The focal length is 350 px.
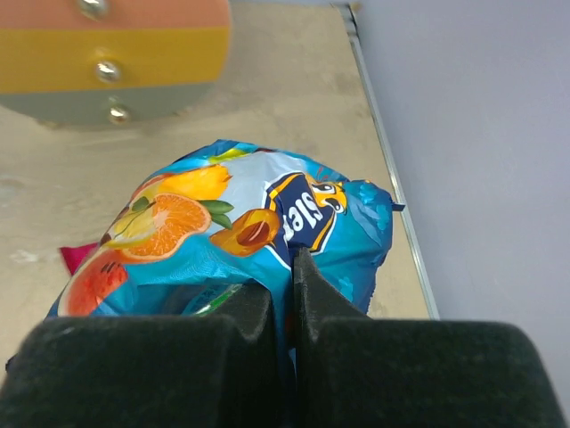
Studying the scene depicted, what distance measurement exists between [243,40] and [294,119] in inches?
5.65

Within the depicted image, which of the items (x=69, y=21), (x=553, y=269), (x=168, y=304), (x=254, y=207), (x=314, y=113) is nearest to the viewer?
(x=168, y=304)

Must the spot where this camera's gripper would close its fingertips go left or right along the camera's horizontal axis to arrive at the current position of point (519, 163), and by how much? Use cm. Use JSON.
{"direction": "right", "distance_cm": 26.8}

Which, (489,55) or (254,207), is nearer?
(254,207)

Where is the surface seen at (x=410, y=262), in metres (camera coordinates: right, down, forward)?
(0.182, 0.067, 0.532)

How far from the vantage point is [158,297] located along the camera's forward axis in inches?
4.18

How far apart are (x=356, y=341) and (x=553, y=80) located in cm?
45.0

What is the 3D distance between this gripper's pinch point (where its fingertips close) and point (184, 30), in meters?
0.249

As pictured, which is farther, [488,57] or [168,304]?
[488,57]

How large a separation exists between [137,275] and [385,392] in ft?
0.316

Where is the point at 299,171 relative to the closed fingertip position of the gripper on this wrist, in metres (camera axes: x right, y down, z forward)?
(0.005, -0.037, 0.010)

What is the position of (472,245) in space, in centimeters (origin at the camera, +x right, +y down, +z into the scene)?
(25.2, 3.7, 48.3)

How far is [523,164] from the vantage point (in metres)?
0.401

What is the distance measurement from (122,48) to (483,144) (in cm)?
42.1

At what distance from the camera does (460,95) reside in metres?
0.465

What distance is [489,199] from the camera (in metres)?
0.448

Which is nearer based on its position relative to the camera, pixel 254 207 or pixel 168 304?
pixel 168 304

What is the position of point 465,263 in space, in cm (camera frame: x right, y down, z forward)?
(25.0, 6.4, 49.8)

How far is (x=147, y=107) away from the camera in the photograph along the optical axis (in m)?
0.393

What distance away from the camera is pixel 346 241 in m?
0.149

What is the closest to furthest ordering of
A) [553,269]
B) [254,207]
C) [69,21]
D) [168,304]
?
[168,304] → [254,207] → [69,21] → [553,269]

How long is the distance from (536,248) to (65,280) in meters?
0.532

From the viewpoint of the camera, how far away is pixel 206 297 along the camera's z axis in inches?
4.18

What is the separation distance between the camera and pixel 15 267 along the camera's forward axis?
0.364 meters

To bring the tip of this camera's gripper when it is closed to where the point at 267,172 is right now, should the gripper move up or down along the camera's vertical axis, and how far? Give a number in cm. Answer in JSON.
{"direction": "up", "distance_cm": 3.5}

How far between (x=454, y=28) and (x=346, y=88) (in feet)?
0.563

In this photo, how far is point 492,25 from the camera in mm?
411
